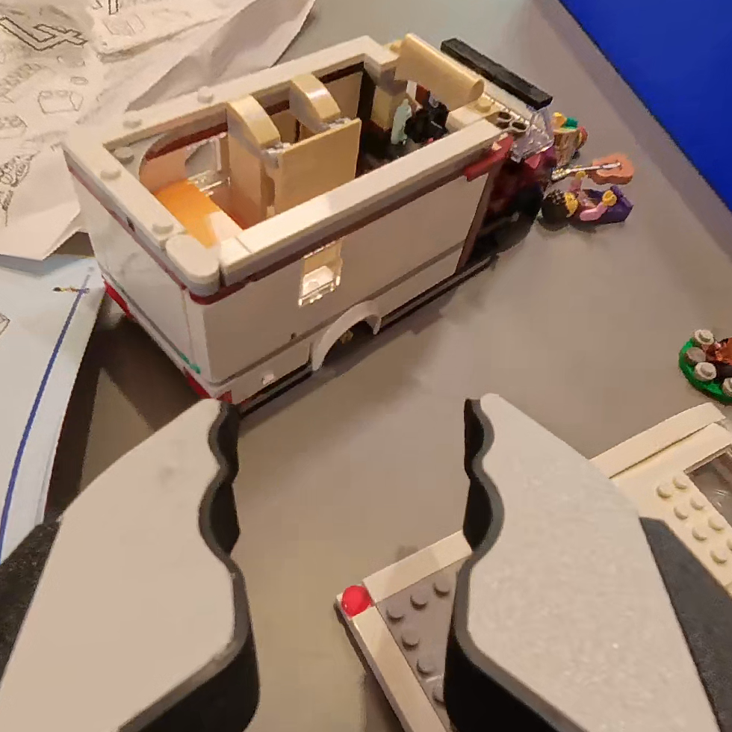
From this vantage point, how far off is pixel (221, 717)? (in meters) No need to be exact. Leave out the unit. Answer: 0.07
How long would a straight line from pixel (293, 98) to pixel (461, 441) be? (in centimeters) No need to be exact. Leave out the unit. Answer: 12
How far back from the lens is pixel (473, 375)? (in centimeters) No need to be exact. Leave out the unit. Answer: 23
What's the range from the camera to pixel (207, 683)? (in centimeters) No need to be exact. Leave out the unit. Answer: 6
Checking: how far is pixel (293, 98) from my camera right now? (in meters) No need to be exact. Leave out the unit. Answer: 0.20
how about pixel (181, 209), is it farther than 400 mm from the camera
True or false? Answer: False
